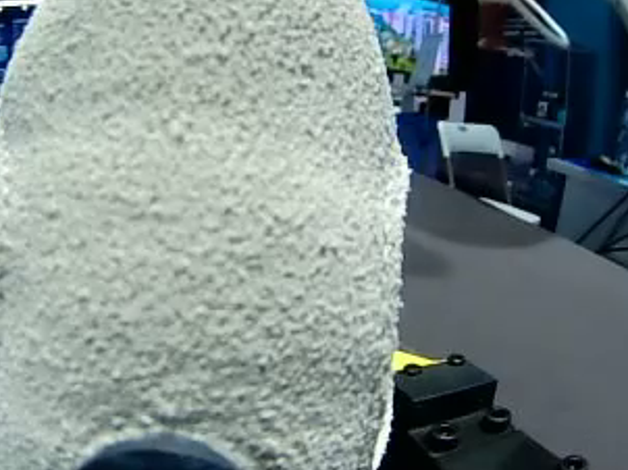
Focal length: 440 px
How far from the camera would you say the pebbled sole at pixel (190, 206) is? Answer: 0.046 m.
What depth would a depth sensor at the camera report for the point at (339, 231)? Answer: 0.053 m.
What is the true 3D distance from the pebbled sole at pixel (190, 206) to the point at (96, 206)? Answer: 0.010 m.
Where along the depth axis is the point at (537, 360), counting from the camera? Answer: 0.184 m.
Check if the point at (466, 350) is closer to camera than the point at (84, 163). Answer: No.
Work out how far the point at (96, 206) is from the camera's viewpoint. Answer: 0.044 m.
Which of the two, the point at (547, 271) or the point at (260, 15), is further from the camera? Answer: The point at (547, 271).
